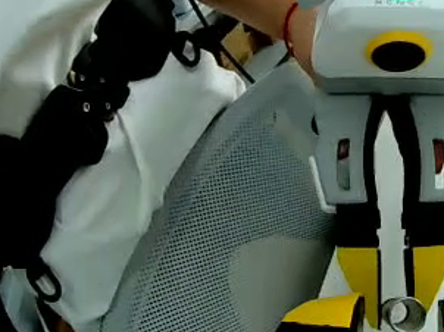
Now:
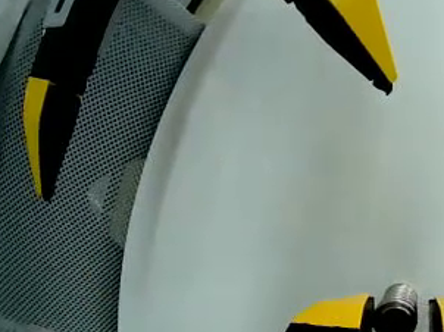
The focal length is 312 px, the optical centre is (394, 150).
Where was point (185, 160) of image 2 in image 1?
hidden
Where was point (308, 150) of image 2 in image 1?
out of view
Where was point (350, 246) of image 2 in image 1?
out of view
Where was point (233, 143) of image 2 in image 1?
hidden
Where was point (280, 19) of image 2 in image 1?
hidden
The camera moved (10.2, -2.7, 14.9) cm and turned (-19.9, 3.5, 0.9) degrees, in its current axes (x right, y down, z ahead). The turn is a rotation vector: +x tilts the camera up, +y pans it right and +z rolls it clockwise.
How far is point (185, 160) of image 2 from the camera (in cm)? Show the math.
In image 1: hidden, so can't triangulate
Depth ≈ 17.9 cm
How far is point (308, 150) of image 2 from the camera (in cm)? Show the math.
In image 1: out of view, so can't triangulate
Depth ≈ 17.8 cm
